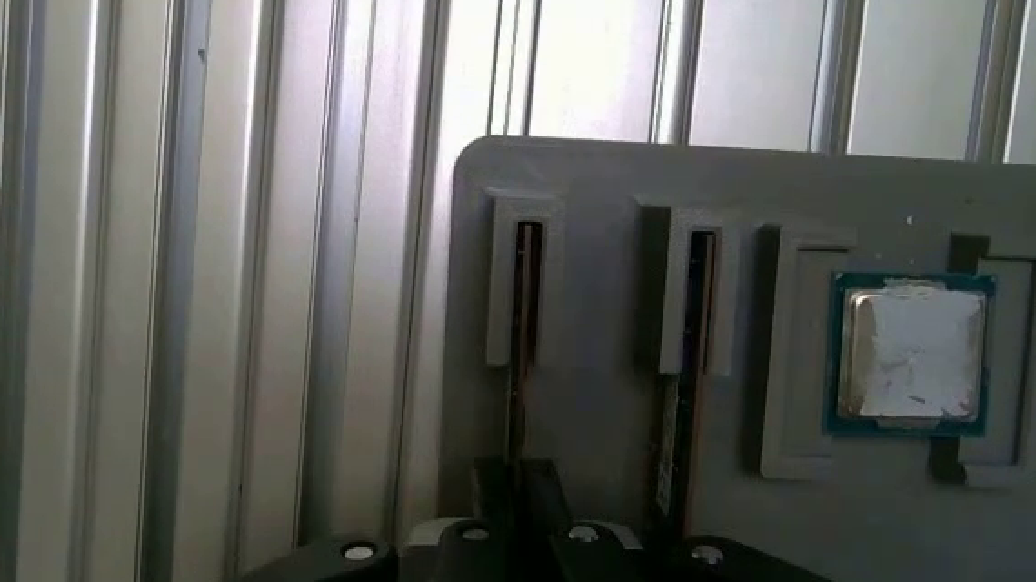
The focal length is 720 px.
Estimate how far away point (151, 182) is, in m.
0.175
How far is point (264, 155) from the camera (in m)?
0.175
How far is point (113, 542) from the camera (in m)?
0.180
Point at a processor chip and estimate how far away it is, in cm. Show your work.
Position in the image: (906, 351)
Endpoints: (908, 431), (912, 277)
Size in pixels = √((912 − 908)² + (431 − 277)²) = 154 px
True size ≈ 3.5 cm
Distance from the camera = focal length × true size / size in pixels = 720 × 3.5 / 154 = 16.4 cm
